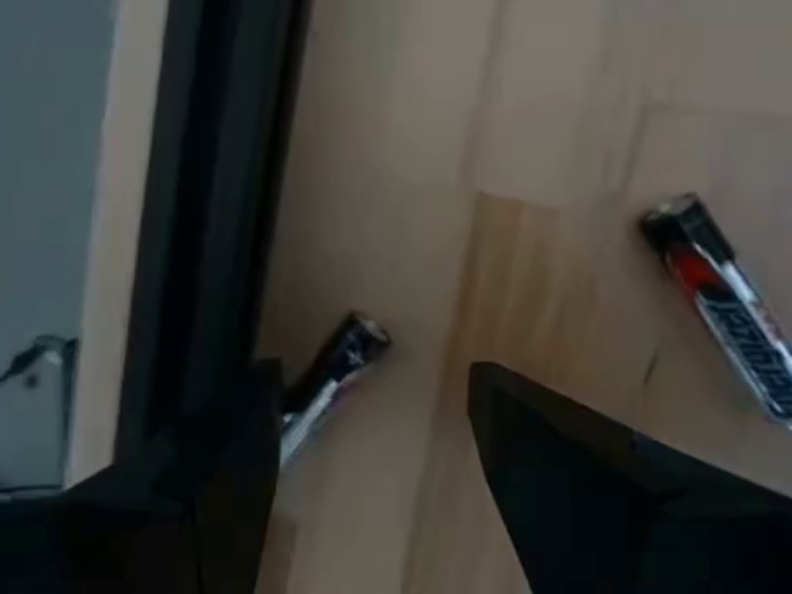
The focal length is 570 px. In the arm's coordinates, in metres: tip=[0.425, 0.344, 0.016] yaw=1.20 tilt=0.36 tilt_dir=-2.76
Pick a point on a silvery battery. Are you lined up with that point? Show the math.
Silvery battery: at (327, 381)
Going straight down, the gripper lands at: (378, 378)
Gap right in the image ≈ -0.009 m
Gap up in the image ≈ 0.000 m
Image right, in the arm's axes = (cos(yaw), sin(yaw)) = (cos(1.20), sin(1.20)) = (0.362, 0.932)
Image up, in the arm's axes = (-sin(yaw), cos(yaw)) = (-0.932, 0.362)
Move = gap right · image right + gap up · image up = -0.009 · (0.362, 0.932) + 0.000 · (-0.932, 0.362) = (-0.003, -0.008) m
Goal = tip + move = (0.425, 0.344) + (-0.003, -0.008) = (0.422, 0.336) m
Distance to move = √((-0.003)² + (-0.008)²) = 0.009 m
Lined up (within 0.02 m)? 0.009 < 0.02, so yes
